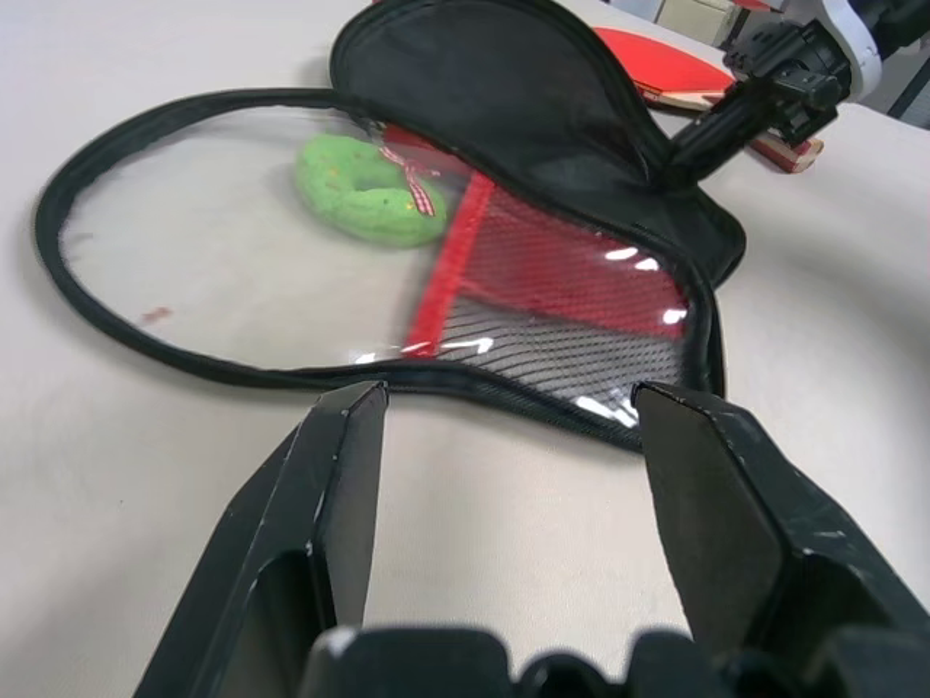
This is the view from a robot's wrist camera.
Check whether the width of the green plush charm at column 359, row 185 is under 9.8 cm. Answer yes or no.
Answer:
yes
Give the depth of the green plush charm at column 359, row 185 relative to the camera. Use centimetres. Digits only.
Answer:
25.7
